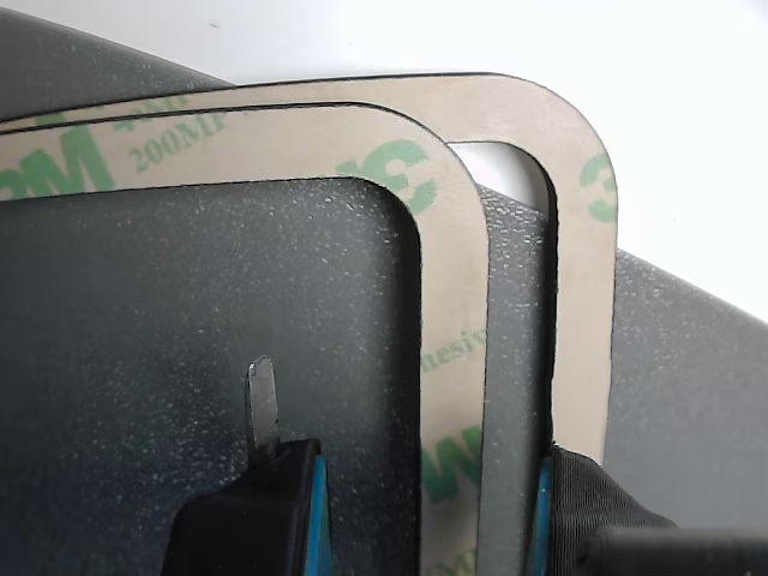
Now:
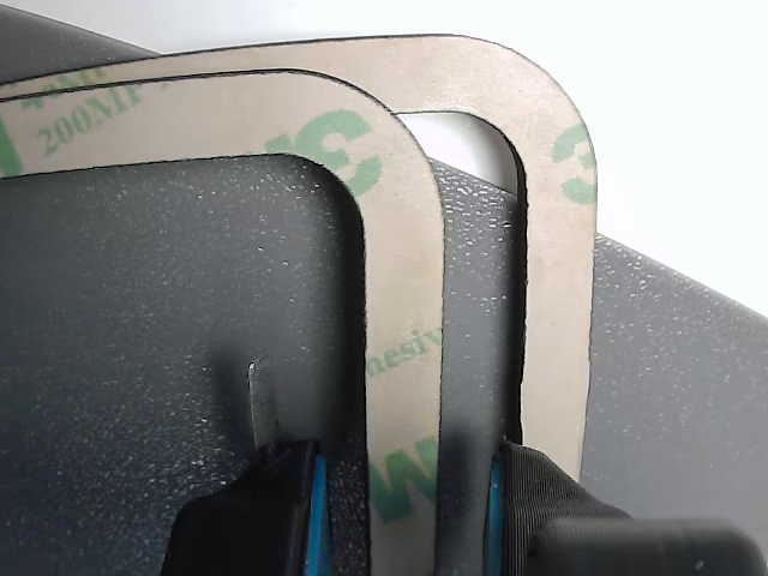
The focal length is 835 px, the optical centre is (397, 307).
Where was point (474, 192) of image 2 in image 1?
[511, 212]
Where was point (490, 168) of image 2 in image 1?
[524, 191]
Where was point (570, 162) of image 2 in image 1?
[595, 186]
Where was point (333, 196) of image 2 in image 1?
[390, 214]
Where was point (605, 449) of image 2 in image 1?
[623, 440]
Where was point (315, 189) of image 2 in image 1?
[373, 207]
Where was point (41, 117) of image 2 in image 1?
[132, 138]
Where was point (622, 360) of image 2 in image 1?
[638, 360]
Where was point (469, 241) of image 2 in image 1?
[507, 255]
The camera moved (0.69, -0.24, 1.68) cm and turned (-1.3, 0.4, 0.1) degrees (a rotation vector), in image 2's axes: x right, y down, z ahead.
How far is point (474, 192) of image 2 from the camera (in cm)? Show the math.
Match in image 1: (511, 212)
Lens distortion: small
Without the rotation = (511, 212) rotated by (1.3, -0.4, -0.1) degrees = (505, 193)
Disparity in x = 505 - 474 = 31 px
Pixels from centre = 505 - 397 = 108 px
Depth = (focal length × move right - pixels from centre × move ahead) / disparity = (835 × 0.69 - 108 × 1.68) / 31 = (576.15 - 181.44) / 31 = 394.71 / 31 = 12.7 cm
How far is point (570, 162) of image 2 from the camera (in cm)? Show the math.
Match in image 1: (595, 186)
Lens distortion: too large to triangulate
Depth by eye ≈ 11.2 cm
